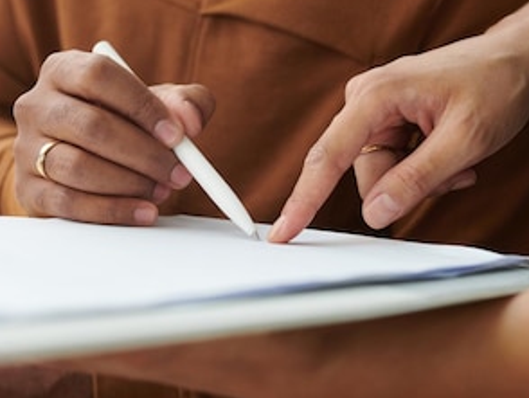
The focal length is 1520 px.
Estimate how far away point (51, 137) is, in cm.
69.2
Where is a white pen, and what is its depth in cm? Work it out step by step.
Position in the image: (198, 166)
Edges: (99, 42), (258, 238)
Size in pixels = √((258 − 99)² + (238 − 42)²) = 252 px
True size ≈ 10.8 cm
Depth = focal length × true size ÷ size in pixels = 1520 × 10.8 ÷ 252 = 65.1 cm
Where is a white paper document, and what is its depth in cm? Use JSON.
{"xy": [87, 263], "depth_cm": 51.4}
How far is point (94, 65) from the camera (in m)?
0.668
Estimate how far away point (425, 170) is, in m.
0.621
